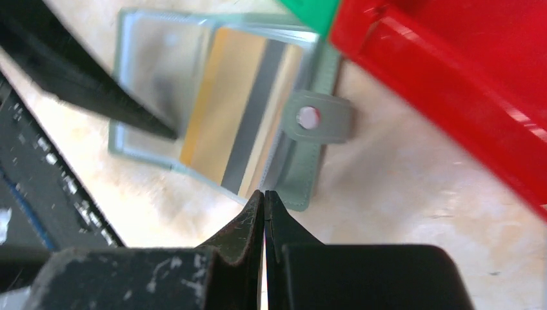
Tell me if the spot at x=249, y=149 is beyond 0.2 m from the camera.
nope
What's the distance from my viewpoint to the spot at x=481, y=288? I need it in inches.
Looks like 5.3 in.
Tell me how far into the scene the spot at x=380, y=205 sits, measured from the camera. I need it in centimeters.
14.8 cm.
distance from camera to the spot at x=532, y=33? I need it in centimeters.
Maybe 11.8 cm.
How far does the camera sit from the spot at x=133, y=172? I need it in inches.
8.3 in.
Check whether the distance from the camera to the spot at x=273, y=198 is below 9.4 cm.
nope
